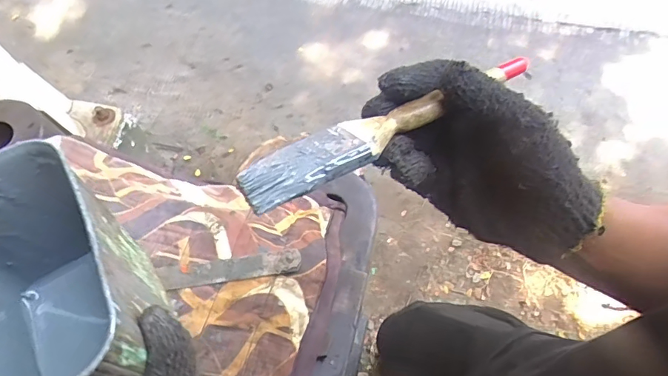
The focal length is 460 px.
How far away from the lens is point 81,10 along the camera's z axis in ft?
6.193

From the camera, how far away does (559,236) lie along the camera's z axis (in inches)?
11.68

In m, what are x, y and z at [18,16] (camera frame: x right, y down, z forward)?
(-1.304, -0.708, 1.888)

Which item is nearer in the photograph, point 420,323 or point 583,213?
point 583,213

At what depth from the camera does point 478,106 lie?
26.6 centimetres

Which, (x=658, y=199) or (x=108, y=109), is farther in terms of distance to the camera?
(x=658, y=199)

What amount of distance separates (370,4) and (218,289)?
1.591m

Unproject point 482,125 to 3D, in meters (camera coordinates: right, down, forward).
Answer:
(0.087, -0.037, 0.268)

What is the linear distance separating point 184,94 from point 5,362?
4.453 feet

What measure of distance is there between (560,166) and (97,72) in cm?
167.5

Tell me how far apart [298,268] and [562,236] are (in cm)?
24.4

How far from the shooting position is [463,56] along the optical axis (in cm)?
199.3

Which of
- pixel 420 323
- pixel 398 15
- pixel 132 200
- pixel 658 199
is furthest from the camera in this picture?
pixel 398 15

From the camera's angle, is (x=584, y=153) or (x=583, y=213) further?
(x=584, y=153)

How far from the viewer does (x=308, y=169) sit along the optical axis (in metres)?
0.242

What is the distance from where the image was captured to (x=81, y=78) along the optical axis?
1596 mm

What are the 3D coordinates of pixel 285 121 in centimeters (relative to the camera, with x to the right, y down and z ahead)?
(-16.9, -23.3, 158.9)

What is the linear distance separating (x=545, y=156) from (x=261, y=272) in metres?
0.281

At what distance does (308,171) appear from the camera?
241mm

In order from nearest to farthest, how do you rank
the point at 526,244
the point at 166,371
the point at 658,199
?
1. the point at 166,371
2. the point at 526,244
3. the point at 658,199

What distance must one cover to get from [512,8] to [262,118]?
46.17 inches

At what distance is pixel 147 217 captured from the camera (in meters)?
0.470

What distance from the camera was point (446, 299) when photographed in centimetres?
138.2
